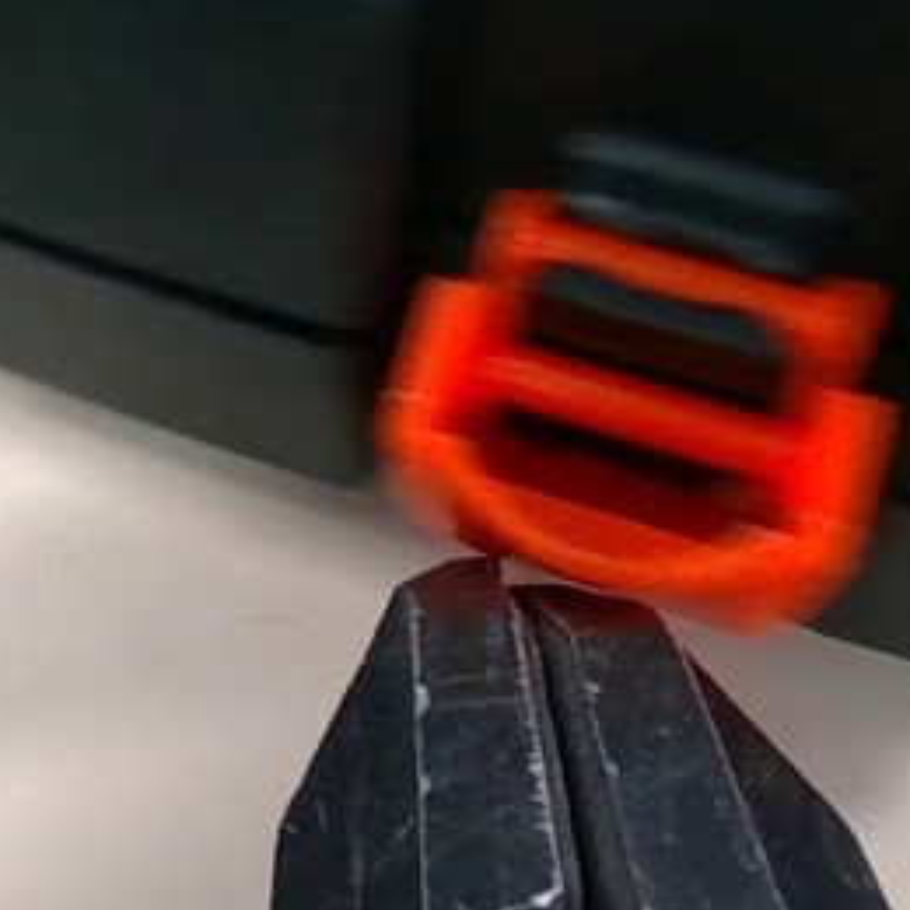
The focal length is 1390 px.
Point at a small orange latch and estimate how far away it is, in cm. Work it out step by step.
Location: (645, 418)
Opposite edges: (592, 584), (686, 258)
Size in the image = √((686 − 592)² + (584 − 258)²) = 339 px
Physical size ≈ 2.1 cm
Depth = focal length × physical size ÷ size in the image = 1390 × 2.1 ÷ 339 = 8.6 cm
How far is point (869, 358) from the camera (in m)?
0.089
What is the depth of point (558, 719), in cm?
7.9
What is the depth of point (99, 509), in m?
0.129
